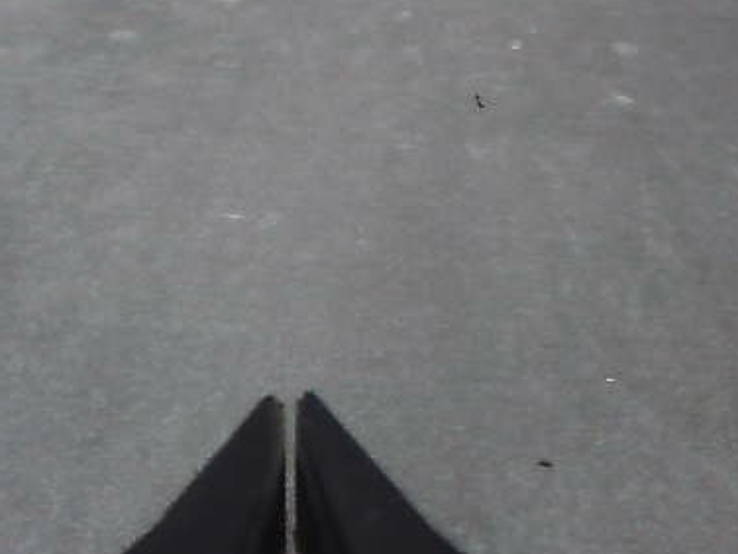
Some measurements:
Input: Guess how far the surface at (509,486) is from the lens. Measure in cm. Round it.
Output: 27 centimeters
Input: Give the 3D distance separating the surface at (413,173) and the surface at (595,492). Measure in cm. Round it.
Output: 18 centimeters
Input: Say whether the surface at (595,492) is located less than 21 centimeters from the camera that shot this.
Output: No
